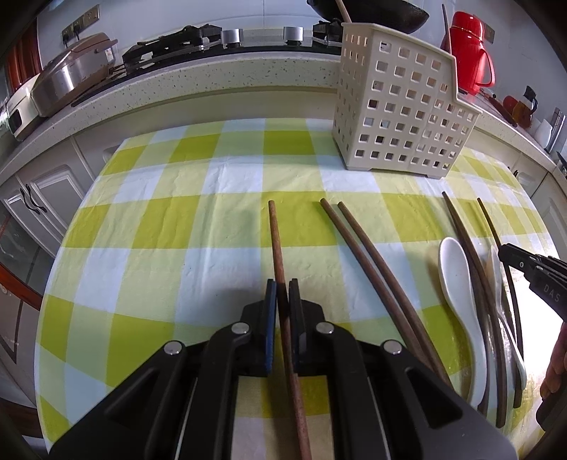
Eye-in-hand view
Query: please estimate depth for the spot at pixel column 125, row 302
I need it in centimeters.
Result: 12.7
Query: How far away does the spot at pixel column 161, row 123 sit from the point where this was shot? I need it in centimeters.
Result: 26.9
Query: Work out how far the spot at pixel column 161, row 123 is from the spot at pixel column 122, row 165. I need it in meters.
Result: 0.094
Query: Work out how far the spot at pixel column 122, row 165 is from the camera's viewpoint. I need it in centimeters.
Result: 22.7
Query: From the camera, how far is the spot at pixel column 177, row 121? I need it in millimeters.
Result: 270
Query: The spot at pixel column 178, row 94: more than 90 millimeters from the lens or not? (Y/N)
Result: Y
